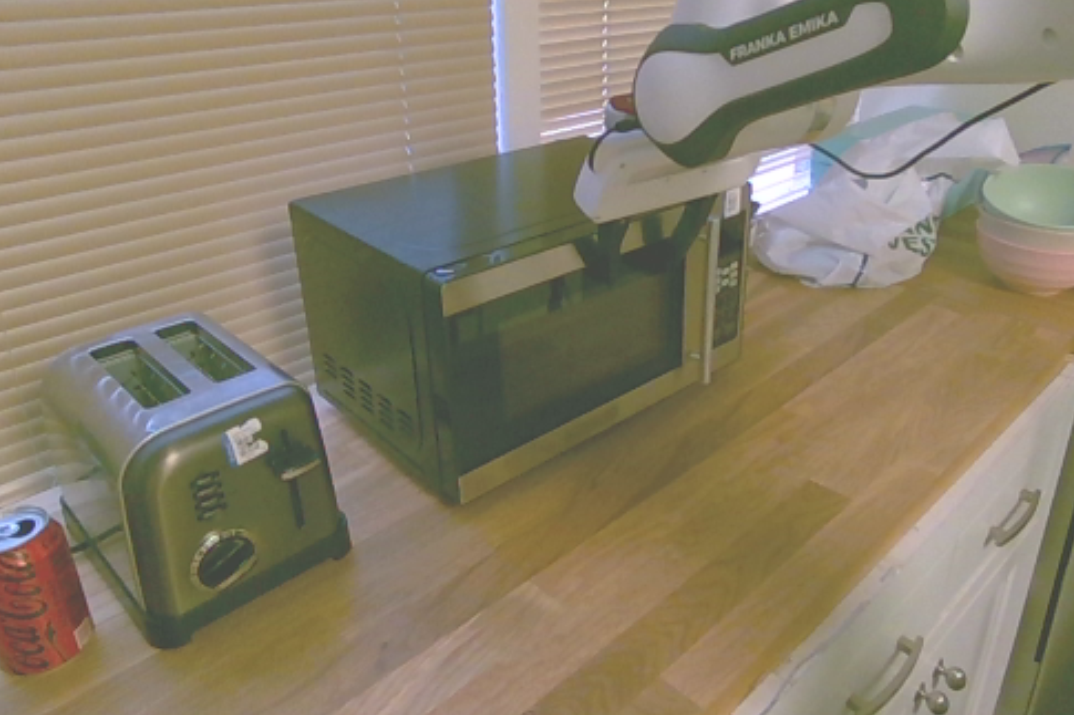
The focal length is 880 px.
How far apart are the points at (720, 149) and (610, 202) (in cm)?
18.2
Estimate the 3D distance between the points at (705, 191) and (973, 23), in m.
0.40
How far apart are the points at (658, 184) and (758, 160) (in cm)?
11.9
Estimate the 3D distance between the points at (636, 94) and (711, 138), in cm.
7.1
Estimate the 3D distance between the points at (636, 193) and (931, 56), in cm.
34.6
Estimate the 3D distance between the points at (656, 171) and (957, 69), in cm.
33.6
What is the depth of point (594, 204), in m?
0.76
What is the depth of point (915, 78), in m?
0.49
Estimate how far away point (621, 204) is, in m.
0.78
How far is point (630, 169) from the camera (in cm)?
75.5
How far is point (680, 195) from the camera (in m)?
0.82
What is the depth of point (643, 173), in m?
0.77
